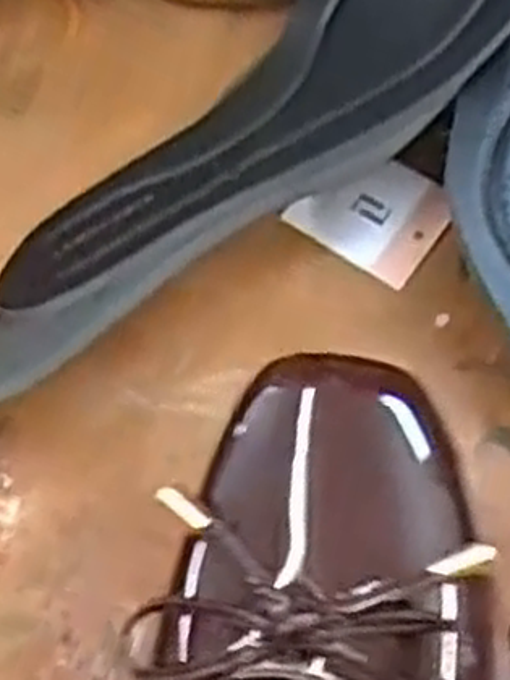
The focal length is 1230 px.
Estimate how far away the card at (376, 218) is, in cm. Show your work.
Endpoints: (285, 209), (406, 283)
Real size ≈ 4.9 cm
Size in pixels = √((406 - 285)² + (283 - 209)²) = 142 px
Distance from the camera = focal length × real size / size in pixels = 1230 × 4.9 / 142 = 42.4 cm
